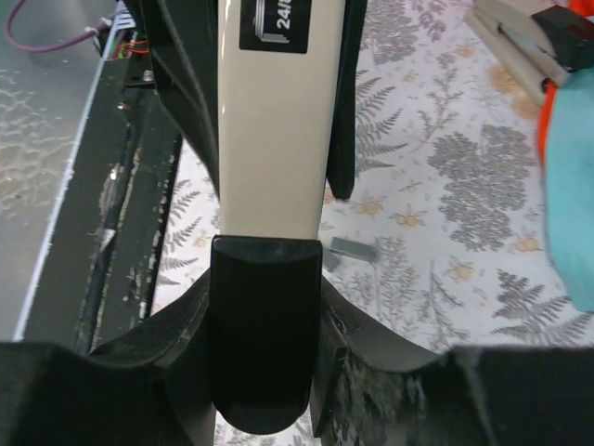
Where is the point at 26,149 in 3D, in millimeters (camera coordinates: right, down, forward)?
(-324, -89, 455)

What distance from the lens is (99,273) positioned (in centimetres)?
37.4

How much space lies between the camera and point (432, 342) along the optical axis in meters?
0.320

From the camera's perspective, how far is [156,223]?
1.289 feet

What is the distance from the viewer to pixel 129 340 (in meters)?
0.078

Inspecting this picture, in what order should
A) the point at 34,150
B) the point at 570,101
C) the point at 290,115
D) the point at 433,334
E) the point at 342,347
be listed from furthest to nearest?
the point at 34,150 > the point at 570,101 > the point at 433,334 > the point at 290,115 > the point at 342,347

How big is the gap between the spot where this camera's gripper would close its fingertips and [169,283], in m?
0.244

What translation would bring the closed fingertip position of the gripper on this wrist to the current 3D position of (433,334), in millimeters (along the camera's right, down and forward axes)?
(119, 68, 174)

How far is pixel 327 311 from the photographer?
100 mm

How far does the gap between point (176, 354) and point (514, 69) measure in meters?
0.450

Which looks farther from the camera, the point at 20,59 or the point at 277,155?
the point at 20,59

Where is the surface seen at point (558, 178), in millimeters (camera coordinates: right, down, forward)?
(213, -36, 344)

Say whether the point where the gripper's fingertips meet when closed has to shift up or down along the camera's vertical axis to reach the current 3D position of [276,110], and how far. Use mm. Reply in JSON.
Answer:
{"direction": "up", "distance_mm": 48}

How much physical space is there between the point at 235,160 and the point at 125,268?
0.316 m

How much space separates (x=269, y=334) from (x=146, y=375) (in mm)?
67

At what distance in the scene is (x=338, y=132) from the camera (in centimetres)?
14.4

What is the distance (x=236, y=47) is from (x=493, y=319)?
306 mm

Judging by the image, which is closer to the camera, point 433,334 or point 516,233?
point 433,334

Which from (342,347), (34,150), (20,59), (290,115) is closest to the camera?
(342,347)

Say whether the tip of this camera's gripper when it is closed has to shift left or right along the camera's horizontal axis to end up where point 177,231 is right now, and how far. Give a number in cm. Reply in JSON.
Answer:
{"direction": "left", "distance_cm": 10.5}

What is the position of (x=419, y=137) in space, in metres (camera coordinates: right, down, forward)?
(0.118, -0.083, 0.400)

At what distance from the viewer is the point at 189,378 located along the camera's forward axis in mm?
61

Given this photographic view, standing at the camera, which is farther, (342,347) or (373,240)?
(373,240)

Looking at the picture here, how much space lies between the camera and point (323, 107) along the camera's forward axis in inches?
3.97

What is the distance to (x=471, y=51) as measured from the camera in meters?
0.435

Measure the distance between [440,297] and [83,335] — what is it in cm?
31.6

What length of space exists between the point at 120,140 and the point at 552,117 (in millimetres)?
432
